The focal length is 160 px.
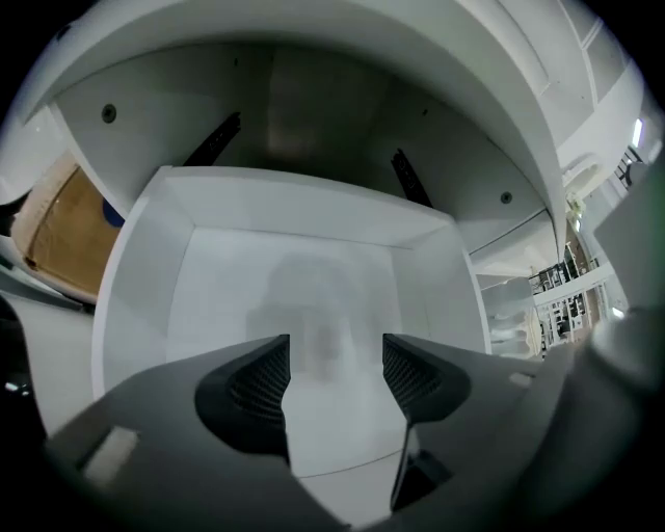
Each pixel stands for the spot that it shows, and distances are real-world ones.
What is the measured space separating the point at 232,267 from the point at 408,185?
0.980 feet

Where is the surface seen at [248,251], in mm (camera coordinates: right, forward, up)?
(-89, 150, 11)

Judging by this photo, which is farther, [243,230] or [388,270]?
[388,270]

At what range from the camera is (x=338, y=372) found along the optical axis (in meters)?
0.14

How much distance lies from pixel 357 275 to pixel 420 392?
13.8cm

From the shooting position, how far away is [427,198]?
8.74 inches

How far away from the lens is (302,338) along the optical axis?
0.14m

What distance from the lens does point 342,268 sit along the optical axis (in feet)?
0.59

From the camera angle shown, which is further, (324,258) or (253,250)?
(324,258)

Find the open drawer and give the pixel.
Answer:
(140, 260)

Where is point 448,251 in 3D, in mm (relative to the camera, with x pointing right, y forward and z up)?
(145, 174, 14)

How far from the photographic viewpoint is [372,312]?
0.582ft

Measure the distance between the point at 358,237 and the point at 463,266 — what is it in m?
0.13

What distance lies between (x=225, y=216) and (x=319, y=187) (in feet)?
0.33

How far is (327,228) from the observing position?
0.563 ft

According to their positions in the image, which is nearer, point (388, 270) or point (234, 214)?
point (234, 214)

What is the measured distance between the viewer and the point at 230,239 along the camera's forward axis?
0.15m

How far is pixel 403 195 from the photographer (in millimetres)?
270
